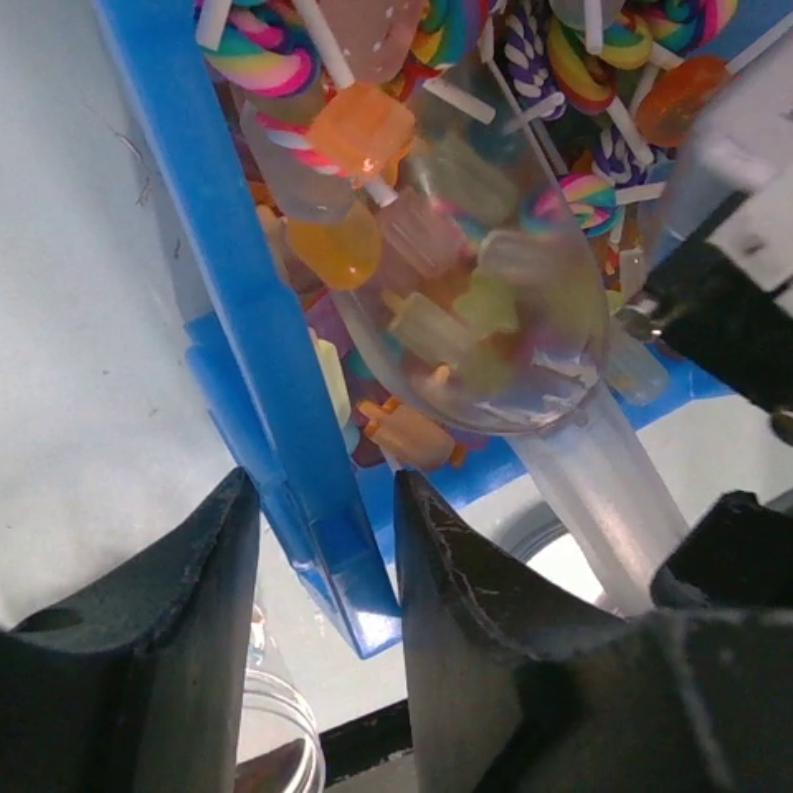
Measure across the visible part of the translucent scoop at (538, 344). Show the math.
Real size ~ 5.0 cm
Opposite edges: (417, 409), (605, 310)
Apparent size = sqrt((605 - 417)**2 + (409 - 310)**2) = 212 px
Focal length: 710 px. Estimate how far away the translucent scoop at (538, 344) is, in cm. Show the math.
Depth = focal length * real size / apparent size = 710 * 5.0 / 212 = 16.7 cm
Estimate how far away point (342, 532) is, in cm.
12.5
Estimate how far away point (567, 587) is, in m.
0.329
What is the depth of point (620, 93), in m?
0.162
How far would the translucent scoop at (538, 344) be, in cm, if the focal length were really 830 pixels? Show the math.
Depth = focal length * real size / apparent size = 830 * 5.0 / 212 = 19.6 cm
